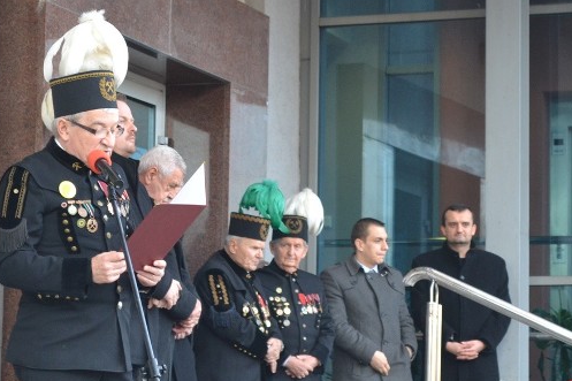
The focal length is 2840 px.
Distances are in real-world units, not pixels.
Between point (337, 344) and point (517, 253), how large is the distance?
68.7 inches

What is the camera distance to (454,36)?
17.2 meters

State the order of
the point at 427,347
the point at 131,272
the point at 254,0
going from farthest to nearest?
the point at 254,0 > the point at 427,347 > the point at 131,272

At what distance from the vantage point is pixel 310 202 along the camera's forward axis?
1491 cm

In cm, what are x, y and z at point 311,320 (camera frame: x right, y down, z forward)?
(12, 62, 1356)

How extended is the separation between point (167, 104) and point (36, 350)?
7166mm

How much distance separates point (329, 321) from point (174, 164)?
7.64 feet

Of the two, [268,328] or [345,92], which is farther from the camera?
[345,92]

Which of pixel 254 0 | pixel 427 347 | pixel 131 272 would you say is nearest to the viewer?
pixel 131 272

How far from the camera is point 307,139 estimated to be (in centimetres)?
1739

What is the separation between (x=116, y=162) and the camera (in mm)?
9654

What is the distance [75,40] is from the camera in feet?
27.8

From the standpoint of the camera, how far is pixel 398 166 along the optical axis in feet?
56.6

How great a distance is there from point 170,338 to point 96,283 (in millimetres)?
3014

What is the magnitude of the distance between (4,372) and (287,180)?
5.81m

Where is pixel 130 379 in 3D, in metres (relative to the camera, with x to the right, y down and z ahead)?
(-0.43, 0.53, 7.93)

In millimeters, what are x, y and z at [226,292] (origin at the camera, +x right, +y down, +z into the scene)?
(-268, 459, 12733)

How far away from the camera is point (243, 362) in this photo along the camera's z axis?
1257 cm

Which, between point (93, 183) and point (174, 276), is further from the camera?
point (174, 276)

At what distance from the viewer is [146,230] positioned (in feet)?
24.5

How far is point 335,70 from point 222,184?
3.05 meters

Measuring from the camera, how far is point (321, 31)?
57.8 feet
